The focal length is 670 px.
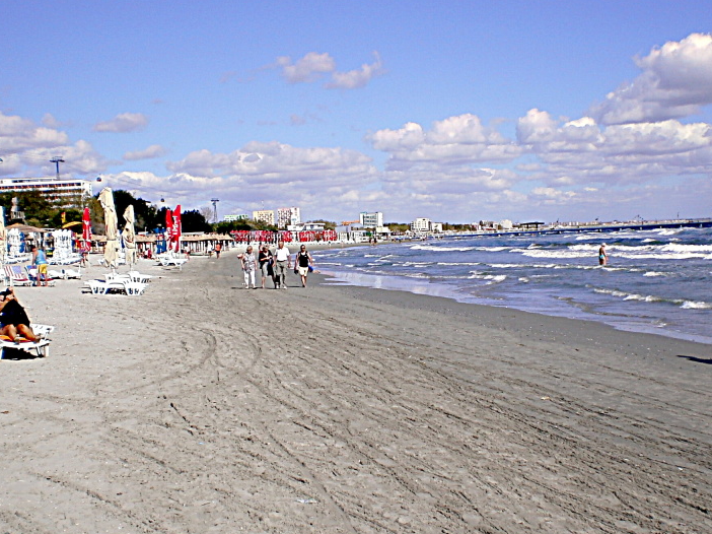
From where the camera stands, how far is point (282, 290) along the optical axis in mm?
23869

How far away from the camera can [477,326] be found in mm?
14039

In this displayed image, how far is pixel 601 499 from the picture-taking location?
15.4 ft

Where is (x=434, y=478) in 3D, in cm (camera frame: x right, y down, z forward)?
(58, 157, 507)

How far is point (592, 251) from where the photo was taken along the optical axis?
177 feet

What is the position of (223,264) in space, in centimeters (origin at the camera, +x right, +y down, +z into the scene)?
(-1025, -20, 5165)

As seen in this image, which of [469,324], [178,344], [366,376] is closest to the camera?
[366,376]

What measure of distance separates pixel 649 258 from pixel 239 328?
116 feet

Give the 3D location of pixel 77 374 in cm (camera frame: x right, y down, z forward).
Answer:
(-356, 136, 857)

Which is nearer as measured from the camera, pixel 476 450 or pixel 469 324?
pixel 476 450

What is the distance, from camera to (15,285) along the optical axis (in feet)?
78.0

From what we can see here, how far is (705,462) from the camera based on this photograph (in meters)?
5.53

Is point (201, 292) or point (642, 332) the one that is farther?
point (201, 292)

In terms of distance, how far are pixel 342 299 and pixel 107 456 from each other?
1529 centimetres

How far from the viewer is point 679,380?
8.74m

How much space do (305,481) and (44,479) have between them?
1901 millimetres

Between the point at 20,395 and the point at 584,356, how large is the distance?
7776mm

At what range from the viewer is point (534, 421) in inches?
263

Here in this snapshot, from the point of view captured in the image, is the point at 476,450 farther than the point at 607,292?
No

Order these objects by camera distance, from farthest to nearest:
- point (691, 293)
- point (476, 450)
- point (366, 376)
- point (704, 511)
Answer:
1. point (691, 293)
2. point (366, 376)
3. point (476, 450)
4. point (704, 511)

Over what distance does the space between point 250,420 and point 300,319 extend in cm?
860

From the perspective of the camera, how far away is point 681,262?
3625 centimetres

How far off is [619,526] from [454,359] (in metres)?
5.80
